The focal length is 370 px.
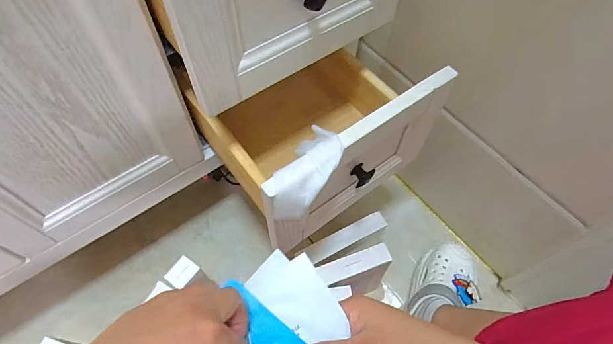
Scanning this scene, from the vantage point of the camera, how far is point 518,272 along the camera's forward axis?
2.360 feet

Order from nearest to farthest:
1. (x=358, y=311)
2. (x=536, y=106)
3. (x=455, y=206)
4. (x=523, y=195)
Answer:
(x=358, y=311) < (x=536, y=106) < (x=523, y=195) < (x=455, y=206)

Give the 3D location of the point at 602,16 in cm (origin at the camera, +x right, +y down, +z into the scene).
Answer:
(31.4, -16.5, 39.3)

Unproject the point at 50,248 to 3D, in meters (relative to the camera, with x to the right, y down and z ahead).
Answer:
(-0.378, 0.113, 0.547)

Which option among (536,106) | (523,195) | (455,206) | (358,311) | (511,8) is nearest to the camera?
(358,311)

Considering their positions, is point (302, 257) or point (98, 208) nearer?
point (302, 257)

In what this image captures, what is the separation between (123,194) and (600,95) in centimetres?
65.6

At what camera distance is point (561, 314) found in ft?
1.438

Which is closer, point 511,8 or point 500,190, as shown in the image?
point 511,8

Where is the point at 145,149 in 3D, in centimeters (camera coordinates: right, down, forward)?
(-23.4, -3.3, 54.0)

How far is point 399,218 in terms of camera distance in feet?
2.713

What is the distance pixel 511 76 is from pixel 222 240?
1.951 feet

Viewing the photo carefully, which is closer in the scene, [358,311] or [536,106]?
[358,311]

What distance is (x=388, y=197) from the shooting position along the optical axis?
33.14 inches

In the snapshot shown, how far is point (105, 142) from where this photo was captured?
1.590 feet

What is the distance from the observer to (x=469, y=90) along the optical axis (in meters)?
0.575

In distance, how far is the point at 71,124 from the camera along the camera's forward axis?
1.435ft

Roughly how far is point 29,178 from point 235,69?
11.70 inches

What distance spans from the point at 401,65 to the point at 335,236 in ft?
1.085

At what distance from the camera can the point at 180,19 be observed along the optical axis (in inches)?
12.14

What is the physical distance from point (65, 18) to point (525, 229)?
72.2 cm

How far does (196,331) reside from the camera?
22.2cm

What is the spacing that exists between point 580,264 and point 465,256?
188 millimetres
